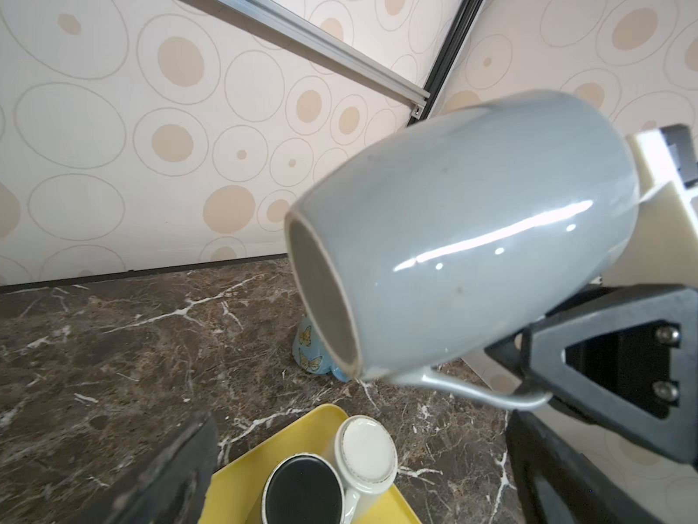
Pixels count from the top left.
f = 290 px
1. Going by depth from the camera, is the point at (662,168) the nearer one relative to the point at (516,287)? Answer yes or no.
No
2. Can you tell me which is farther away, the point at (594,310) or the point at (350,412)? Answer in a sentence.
Ranking the point at (594,310) and the point at (350,412) by depth, the farther comes out as the point at (350,412).
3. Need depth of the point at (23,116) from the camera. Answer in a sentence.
The distance between the lens and the point at (23,116) is 369 mm.
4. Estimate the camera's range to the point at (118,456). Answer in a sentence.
From where the picture was taken, the point at (118,456) is about 330 mm away.
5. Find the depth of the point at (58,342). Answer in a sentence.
The camera depth at the point at (58,342) is 397 mm.
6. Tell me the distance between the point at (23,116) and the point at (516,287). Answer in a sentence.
distance from the point at (23,116) to the point at (516,287) is roughly 546 mm
